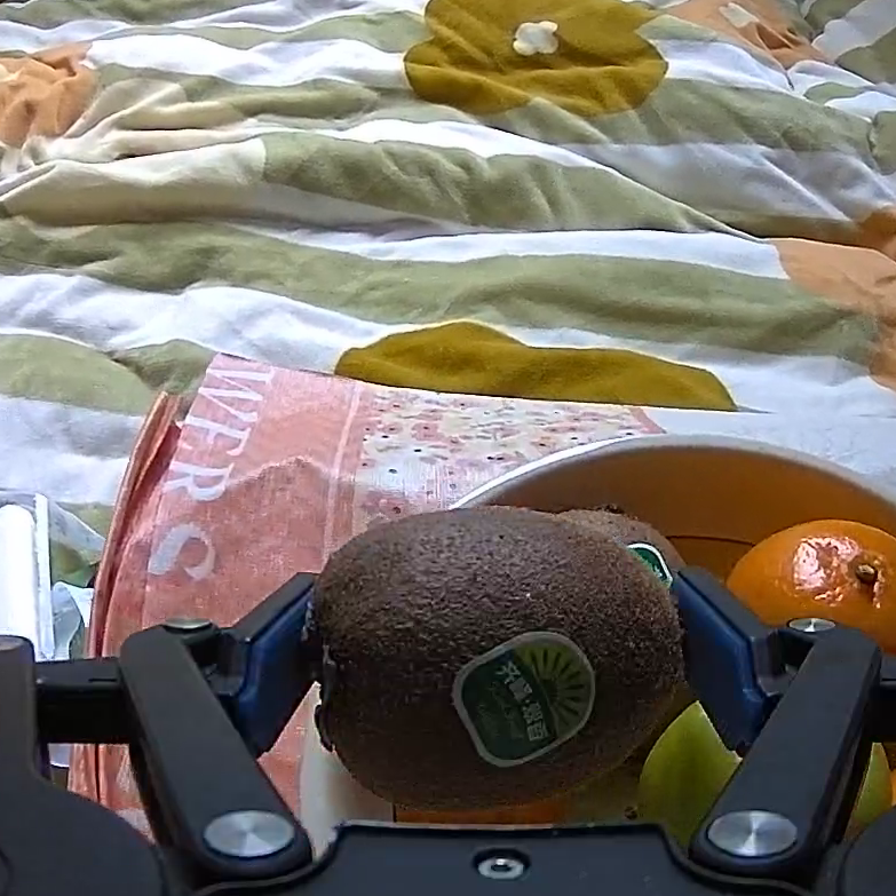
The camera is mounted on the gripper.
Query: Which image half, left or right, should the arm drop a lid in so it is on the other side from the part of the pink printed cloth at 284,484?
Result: right
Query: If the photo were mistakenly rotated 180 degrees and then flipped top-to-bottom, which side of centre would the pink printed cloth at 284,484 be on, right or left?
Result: right
